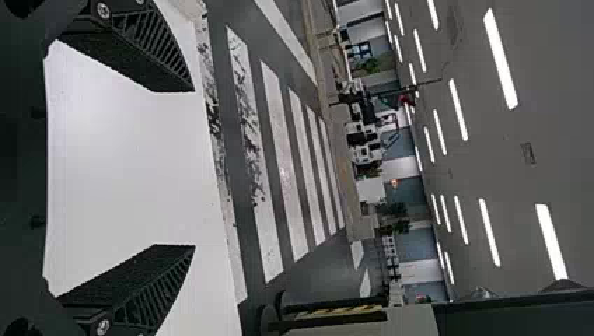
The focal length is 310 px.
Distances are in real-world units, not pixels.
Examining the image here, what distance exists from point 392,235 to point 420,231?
4.188ft

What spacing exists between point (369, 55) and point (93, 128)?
15.320 meters

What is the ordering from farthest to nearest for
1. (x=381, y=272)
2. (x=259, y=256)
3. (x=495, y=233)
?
(x=381, y=272) > (x=495, y=233) > (x=259, y=256)

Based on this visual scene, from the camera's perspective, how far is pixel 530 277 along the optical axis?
422.9 centimetres

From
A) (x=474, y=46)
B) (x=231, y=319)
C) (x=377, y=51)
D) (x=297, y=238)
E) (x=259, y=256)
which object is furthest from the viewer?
(x=377, y=51)

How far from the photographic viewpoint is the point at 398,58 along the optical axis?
13034mm

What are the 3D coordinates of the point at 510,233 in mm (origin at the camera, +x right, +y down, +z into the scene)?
(3235, 1031, 4675)

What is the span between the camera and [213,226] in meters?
0.607

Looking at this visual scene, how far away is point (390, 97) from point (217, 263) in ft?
20.977

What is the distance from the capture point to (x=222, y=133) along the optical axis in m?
2.253

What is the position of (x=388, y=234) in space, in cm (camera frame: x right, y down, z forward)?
(413.8, 323.5, 1446.8)

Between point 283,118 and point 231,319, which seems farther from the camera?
point 283,118

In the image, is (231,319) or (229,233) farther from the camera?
(229,233)

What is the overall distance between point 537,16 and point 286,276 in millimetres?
3390

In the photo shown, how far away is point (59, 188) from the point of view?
13.42 inches

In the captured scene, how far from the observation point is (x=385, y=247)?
1443.4 centimetres

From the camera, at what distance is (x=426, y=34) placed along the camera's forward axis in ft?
24.103

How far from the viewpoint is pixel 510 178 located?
13.885 feet

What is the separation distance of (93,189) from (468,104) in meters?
6.107

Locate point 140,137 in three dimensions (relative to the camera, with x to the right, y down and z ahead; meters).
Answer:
(-0.251, -0.045, 0.472)

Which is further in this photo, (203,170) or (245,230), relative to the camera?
(245,230)

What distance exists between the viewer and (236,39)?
288.2 cm

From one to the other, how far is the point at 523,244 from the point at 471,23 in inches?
129.97
